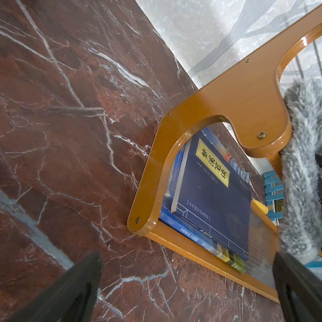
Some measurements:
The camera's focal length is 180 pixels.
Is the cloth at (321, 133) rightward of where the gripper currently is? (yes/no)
Yes
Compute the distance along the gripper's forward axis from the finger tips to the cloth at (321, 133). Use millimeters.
About 83 millimeters
